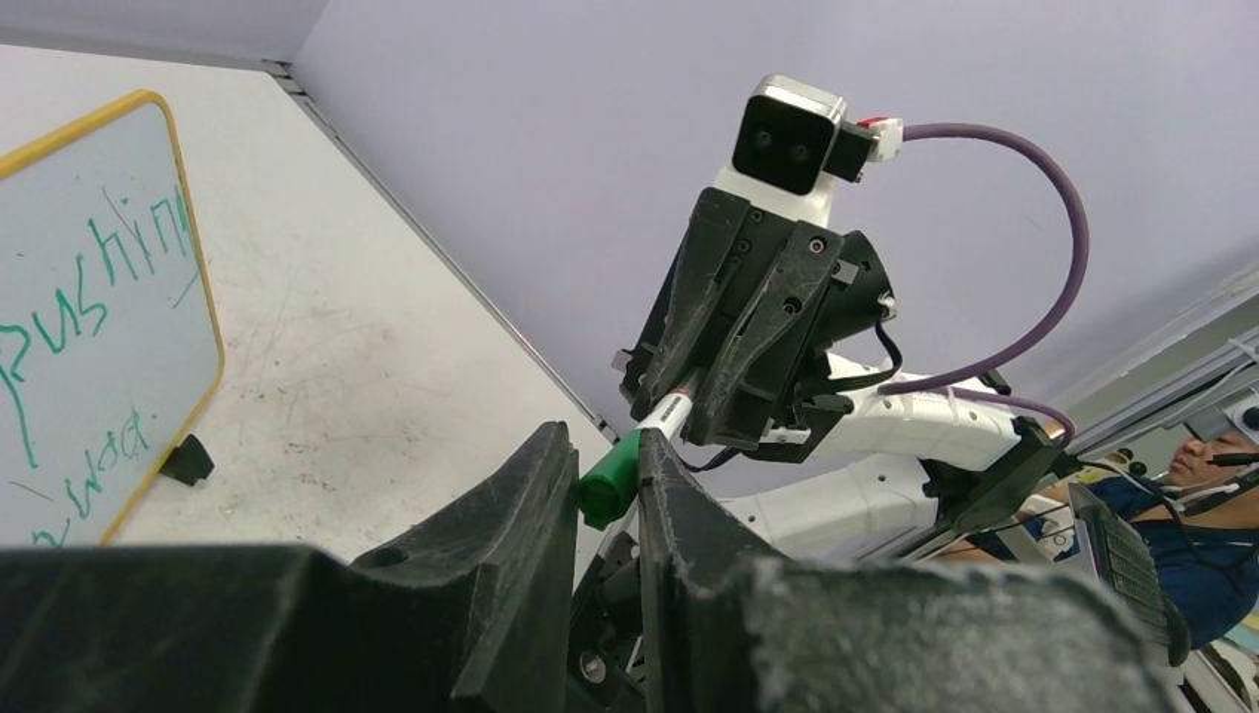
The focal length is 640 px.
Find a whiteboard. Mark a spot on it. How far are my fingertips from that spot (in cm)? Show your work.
Where the fingertips would meet: at (603, 437), depth ≈ 14.9 cm
Whiteboard: at (112, 345), depth ≈ 34.3 cm
Forward = object depth - fingertip depth = 34.3 - 14.9 = 19.4 cm
Right of the fingertips ≈ -27.3 cm
Down from the fingertips ≈ -2.7 cm
Straight-line distance = √(forward² + right² + down²) = √(19.4² + (-27.3)² + (-2.7)²) = 33.6 cm
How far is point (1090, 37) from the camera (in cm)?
63.1
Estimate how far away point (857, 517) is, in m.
0.54
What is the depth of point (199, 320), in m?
0.43
